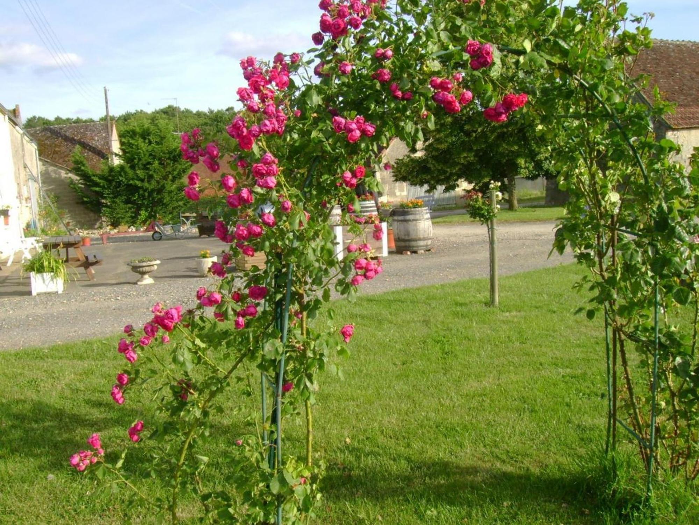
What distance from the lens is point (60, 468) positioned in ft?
13.5

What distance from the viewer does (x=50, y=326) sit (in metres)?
8.95

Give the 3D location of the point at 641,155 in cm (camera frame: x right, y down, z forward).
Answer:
(133, -49, 294)

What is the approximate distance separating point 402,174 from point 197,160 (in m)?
27.6

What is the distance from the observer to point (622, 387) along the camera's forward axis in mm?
3695

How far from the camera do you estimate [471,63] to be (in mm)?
2443

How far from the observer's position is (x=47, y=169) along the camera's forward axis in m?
34.6

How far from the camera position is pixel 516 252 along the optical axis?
1445cm

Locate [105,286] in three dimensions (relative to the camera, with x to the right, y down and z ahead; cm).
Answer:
(-488, 48, 1281)

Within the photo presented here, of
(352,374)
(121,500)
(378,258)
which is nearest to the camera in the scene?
(378,258)

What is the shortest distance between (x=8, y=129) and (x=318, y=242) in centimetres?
2420

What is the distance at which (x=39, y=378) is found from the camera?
6102 millimetres

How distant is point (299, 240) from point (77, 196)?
34.9 meters

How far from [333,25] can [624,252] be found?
5.10ft

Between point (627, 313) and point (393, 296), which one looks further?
point (393, 296)

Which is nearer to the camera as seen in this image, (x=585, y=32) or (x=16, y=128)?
(x=585, y=32)

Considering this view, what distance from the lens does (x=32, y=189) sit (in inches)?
1160

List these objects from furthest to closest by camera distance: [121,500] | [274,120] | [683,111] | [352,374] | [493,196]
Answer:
1. [683,111]
2. [493,196]
3. [352,374]
4. [121,500]
5. [274,120]

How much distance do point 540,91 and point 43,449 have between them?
3900mm

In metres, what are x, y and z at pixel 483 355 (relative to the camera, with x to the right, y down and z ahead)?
(1.29, 0.89, 6.19)

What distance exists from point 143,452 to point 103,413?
1.20m

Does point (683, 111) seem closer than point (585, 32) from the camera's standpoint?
No

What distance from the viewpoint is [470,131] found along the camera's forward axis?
2700cm
